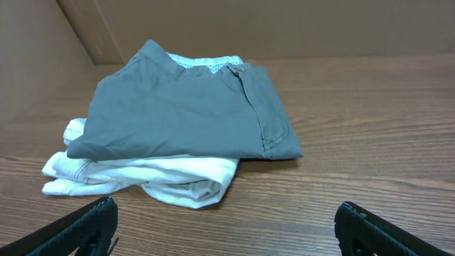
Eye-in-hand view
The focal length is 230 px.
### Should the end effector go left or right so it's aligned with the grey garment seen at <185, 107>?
left

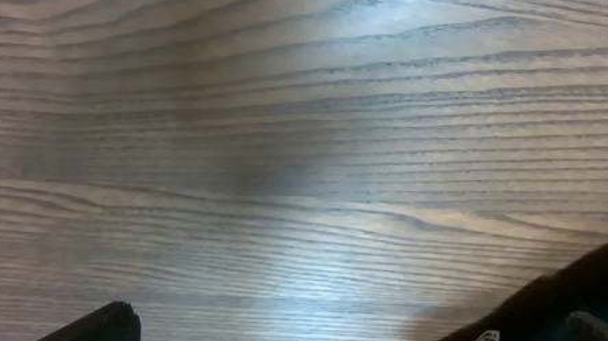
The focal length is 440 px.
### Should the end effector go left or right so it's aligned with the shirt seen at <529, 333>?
right

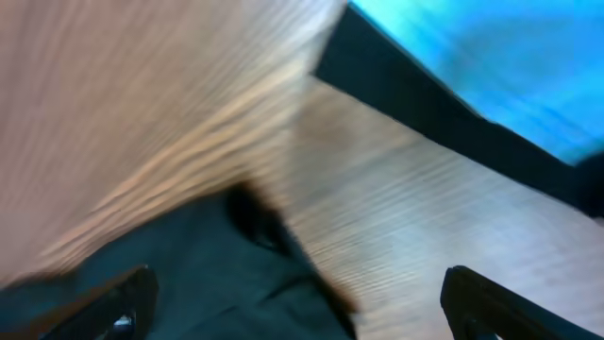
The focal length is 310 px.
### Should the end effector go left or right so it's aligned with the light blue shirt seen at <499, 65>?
right

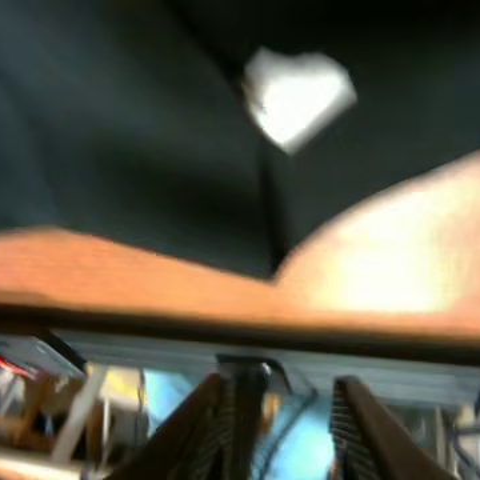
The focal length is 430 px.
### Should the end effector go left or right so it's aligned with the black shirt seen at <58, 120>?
left

